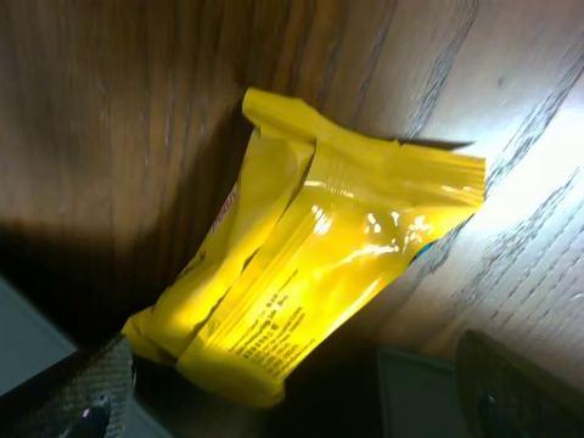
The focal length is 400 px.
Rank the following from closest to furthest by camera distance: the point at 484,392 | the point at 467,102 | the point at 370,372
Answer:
the point at 484,392
the point at 467,102
the point at 370,372

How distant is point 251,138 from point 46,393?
0.069m

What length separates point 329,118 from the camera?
106 mm

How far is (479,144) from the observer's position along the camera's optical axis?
106mm

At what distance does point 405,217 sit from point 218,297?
5.6 cm

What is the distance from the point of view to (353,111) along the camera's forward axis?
104 mm

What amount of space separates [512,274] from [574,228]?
0.91 inches

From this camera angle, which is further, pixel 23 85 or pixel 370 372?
pixel 370 372

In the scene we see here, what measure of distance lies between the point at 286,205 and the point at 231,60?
0.129 feet

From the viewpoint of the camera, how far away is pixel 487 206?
117 millimetres

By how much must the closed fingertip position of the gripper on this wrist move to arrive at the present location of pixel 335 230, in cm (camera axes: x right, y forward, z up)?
(1.2, 0.2, 3.2)

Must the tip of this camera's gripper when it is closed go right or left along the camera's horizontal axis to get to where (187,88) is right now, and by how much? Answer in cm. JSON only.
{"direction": "left", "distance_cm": 2.7}

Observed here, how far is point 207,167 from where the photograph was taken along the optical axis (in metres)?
0.117

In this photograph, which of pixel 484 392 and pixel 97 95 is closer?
pixel 484 392

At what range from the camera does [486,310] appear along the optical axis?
0.465 ft

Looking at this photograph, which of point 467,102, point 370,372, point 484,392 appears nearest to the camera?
point 484,392

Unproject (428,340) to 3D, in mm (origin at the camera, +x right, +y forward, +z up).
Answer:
(53, 153, -47)

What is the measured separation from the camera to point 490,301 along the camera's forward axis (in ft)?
0.455

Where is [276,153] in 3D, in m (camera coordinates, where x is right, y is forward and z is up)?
(-0.004, 0.097, 0.016)

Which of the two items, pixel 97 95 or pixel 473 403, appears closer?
pixel 473 403

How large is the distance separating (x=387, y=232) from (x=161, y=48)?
73 millimetres

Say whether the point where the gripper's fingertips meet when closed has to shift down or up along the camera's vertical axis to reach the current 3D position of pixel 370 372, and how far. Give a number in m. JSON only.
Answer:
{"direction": "down", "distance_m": 0.027}

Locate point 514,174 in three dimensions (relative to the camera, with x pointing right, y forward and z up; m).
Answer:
(0.062, 0.110, 0.012)

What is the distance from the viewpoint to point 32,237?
0.140 meters

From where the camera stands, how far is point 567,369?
0.157 meters

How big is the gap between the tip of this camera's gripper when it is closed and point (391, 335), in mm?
71

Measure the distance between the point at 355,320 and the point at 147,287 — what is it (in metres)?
0.080
